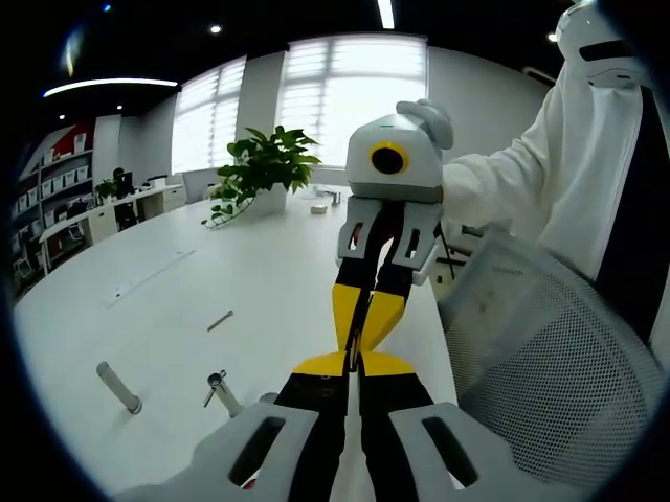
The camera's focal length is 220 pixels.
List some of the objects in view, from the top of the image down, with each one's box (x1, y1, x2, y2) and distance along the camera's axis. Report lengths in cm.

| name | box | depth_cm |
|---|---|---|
| white window blind | [277, 35, 427, 167] | 199.2 |
| white window blind | [172, 58, 246, 174] | 234.2 |
| green potted plant | [201, 126, 320, 226] | 73.6 |
| gray metal cylinder | [207, 371, 244, 418] | 12.5 |

